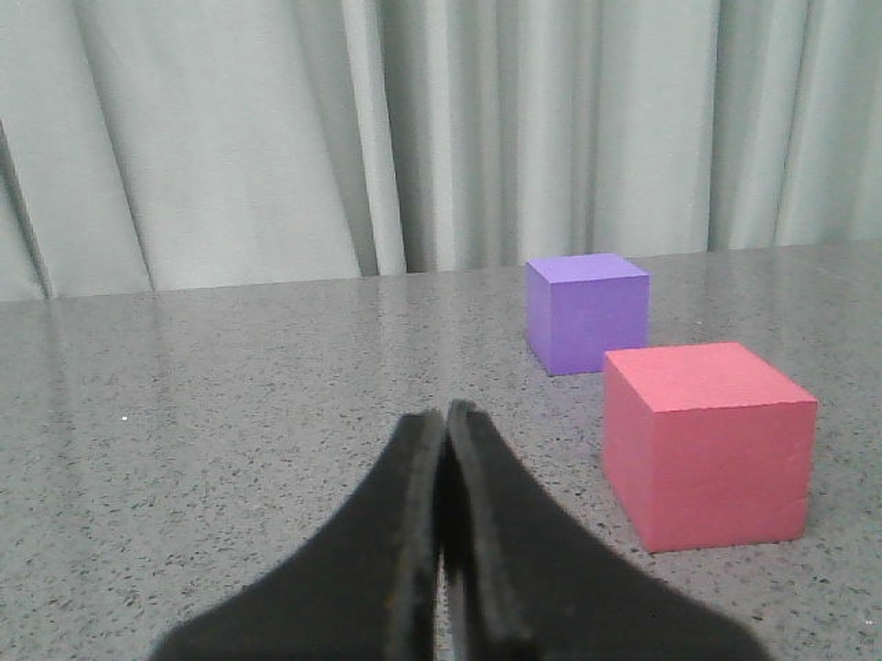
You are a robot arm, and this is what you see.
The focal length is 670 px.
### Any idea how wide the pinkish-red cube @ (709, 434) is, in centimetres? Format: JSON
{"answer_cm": 8.4}

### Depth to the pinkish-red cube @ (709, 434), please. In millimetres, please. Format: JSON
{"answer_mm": 241}

